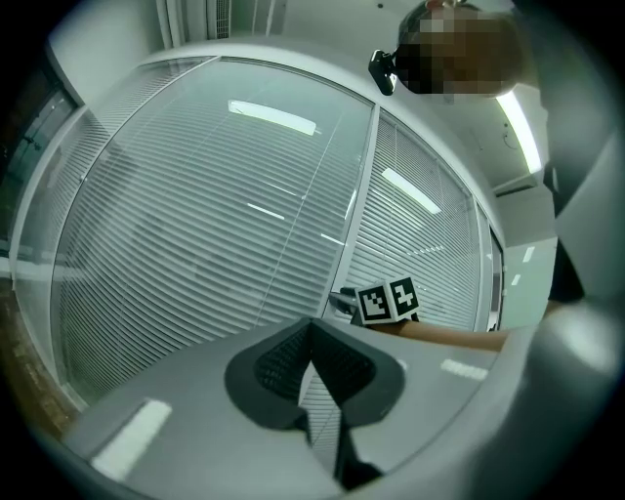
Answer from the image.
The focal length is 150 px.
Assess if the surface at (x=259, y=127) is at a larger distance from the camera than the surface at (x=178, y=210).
yes

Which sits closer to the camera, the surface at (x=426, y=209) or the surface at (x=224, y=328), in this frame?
surface at (x=224, y=328)

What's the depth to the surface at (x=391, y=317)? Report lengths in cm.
18.8

